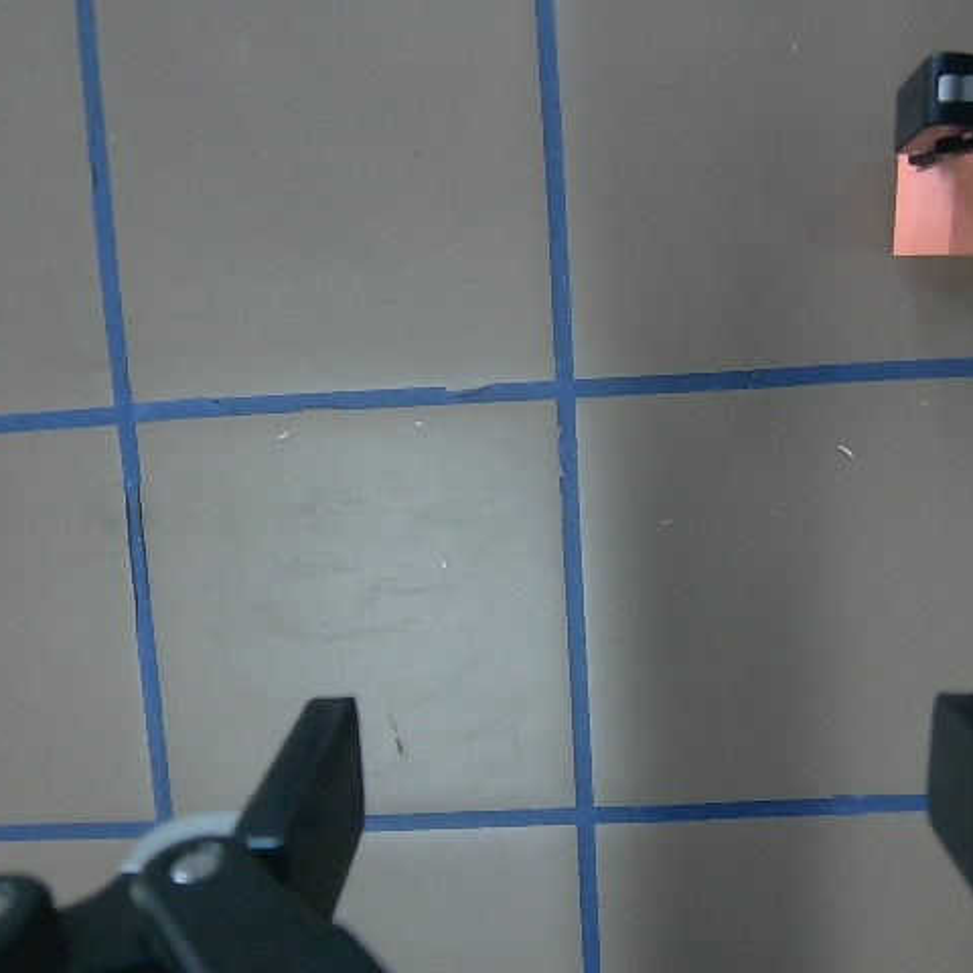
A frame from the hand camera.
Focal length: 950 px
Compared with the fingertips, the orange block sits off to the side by sixteen centimetres to the right.
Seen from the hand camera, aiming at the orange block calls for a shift up.
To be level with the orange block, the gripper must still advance thirty centimetres.
